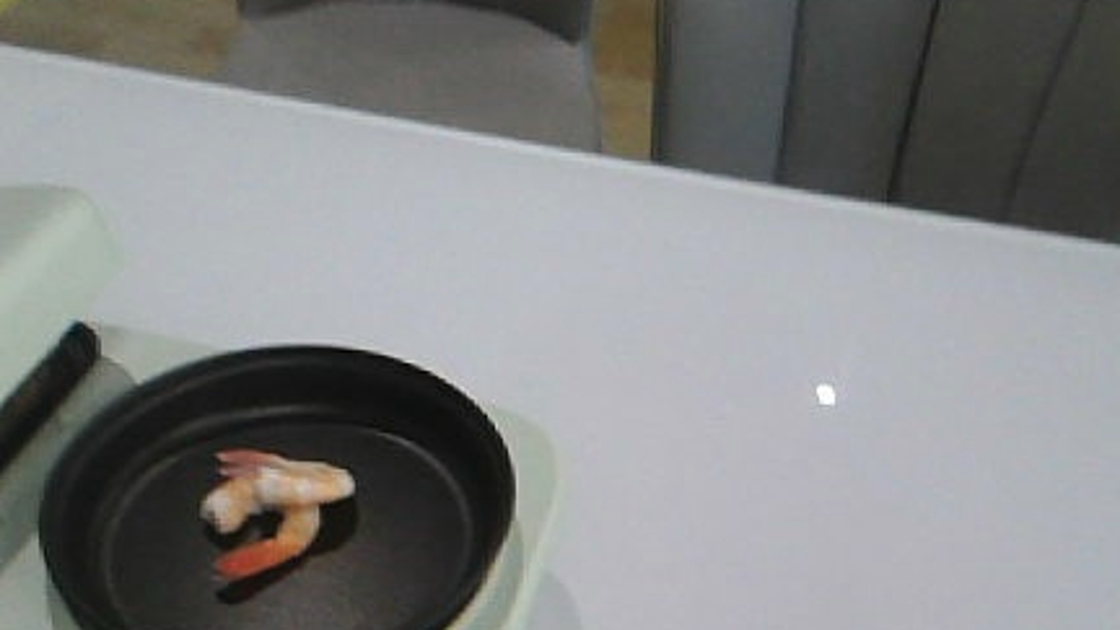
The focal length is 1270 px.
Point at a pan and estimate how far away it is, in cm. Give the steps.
Pixel: (397, 561)
Opposite edges: (40, 519), (509, 519)
Span in pixels = 509 − 40 = 469 px
True span ≈ 16.1 cm
Distance from the camera = focal length × true span ÷ span in pixels = 1270 × 16.1 ÷ 469 = 43.6 cm
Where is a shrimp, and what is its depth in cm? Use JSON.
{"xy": [257, 483], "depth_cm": 46.9}
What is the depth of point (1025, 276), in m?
0.757
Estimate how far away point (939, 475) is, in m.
0.616
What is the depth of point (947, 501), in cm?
60.2
